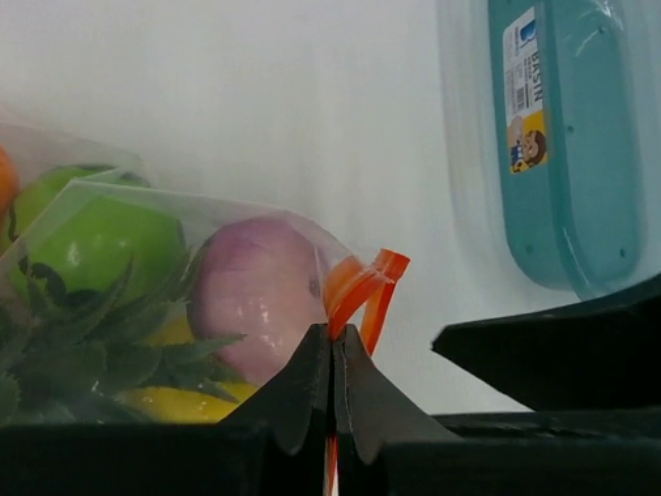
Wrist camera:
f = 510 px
1. The point at [600, 26] — depth in cm?
I'd estimate 54.2 centimeters.
2. how far away is the point at [227, 148] from the camera in this shot
I need it in cm.
It's about 34.1 centimeters away.
3. Nearer to camera: the point at [516, 291], or the point at [619, 65]?
The point at [516, 291], by the look of it.
4. Checking: how far is the point at [605, 81] from my camera right now in cm?
Around 53.3 centimeters.
5. Check whether the distance from the camera to the point at [205, 37] exceeds 60 centimeters. Return a boolean.
false
6. Estimate the distance that separates the point at [227, 148] and the point at [605, 81]. I need it in cm.
Roughly 41.6 centimeters in a straight line.
7. What distance separates the point at [606, 216] from the camera in cm?
That's 50.3 centimeters.
